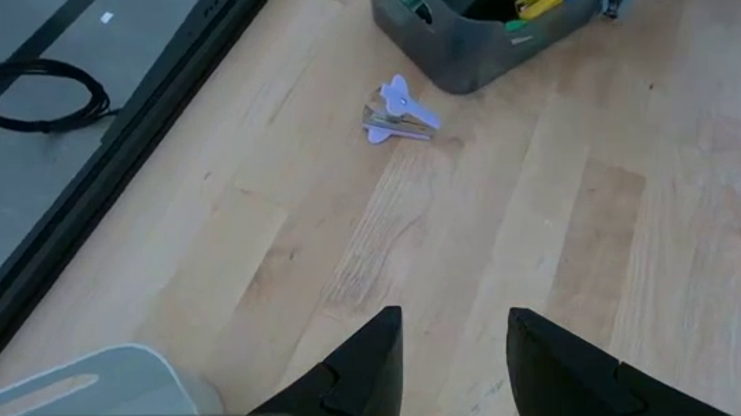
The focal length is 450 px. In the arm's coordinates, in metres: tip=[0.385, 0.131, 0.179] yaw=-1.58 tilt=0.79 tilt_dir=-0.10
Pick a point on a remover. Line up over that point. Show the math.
Remover: at (400, 115)
Where the gripper would land: (402, 397)
Error right in the image ≈ -0.004 m
Error up in the image ≈ 0.184 m
Image right, in the arm's axes = (cos(yaw), sin(yaw)) = (cos(-1.58), sin(-1.58)) = (-0.009, -1.000)
Image up, in the arm's axes = (-sin(yaw), cos(yaw)) = (1.000, -0.009)
Move = error right × image right + error up × image up = -0.004 × (-0.009, -1.000) + 0.184 × (1.000, -0.009) = (0.184, 0.002) m
Target = tip + move = (0.385, 0.131) + (0.184, 0.002) = (0.569, 0.133) m
Length of the move = √(0.184² + 0.002²) = 0.184 m
Lined up already (within 0.02 m)? 0.184 ≥ 0.02, so no
